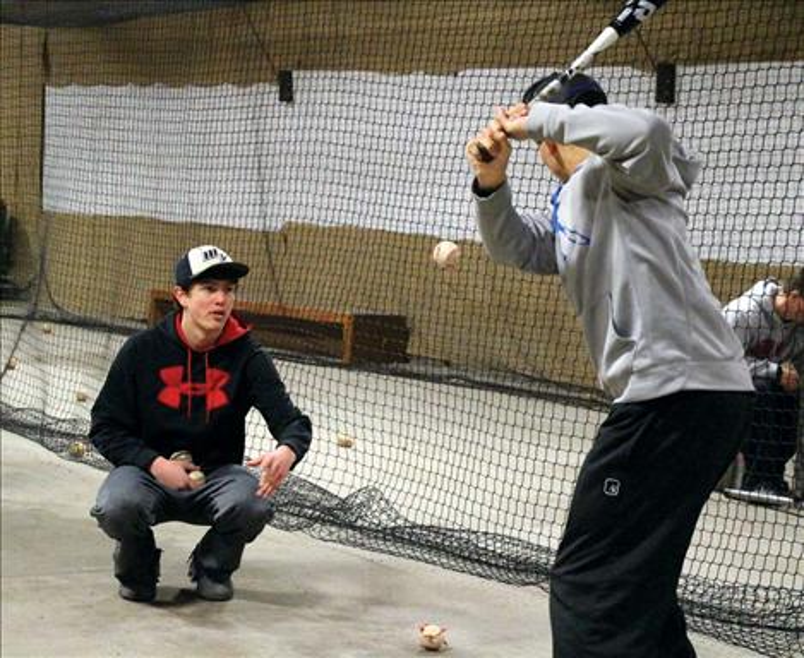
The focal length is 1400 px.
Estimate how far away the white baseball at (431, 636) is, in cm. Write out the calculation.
Endpoints: (418, 637), (447, 637)
Real size: about 8.2 cm
Apparent size = 447 - 418 = 29 px
Depth = focal length * real size / apparent size = 1400 * 8.2 / 29 = 395.9 cm
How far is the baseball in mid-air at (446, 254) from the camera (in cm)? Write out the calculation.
Endpoints: (432, 253), (461, 253)
Real size: about 10.1 cm
Apparent size = 461 - 432 = 29 px
Depth = focal length * real size / apparent size = 1400 * 10.1 / 29 = 487.6 cm
